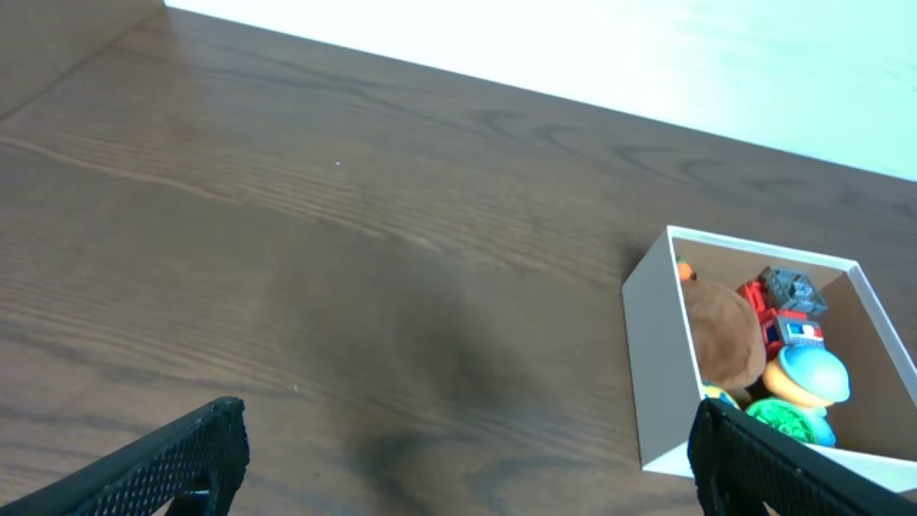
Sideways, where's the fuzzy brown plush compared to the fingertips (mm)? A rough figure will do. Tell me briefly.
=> 215 millimetres to the right, roughly.
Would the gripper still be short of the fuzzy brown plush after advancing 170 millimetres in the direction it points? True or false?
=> true
